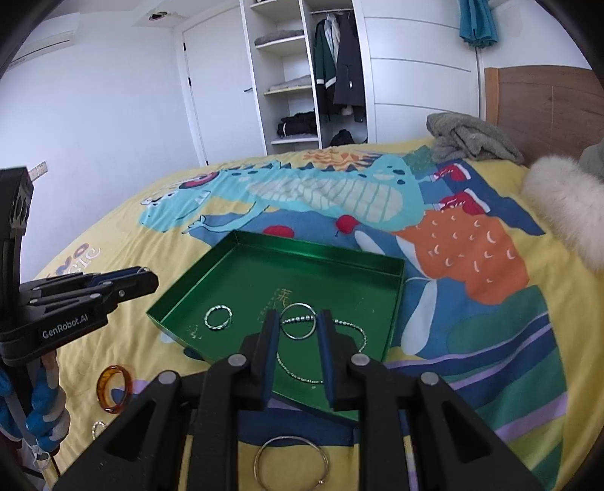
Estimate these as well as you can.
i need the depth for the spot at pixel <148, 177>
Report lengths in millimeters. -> 1769mm
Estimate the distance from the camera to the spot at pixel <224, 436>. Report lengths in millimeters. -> 41mm
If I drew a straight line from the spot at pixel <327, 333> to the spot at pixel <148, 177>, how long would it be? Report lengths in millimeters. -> 2335mm
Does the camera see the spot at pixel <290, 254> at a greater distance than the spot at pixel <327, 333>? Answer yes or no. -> Yes
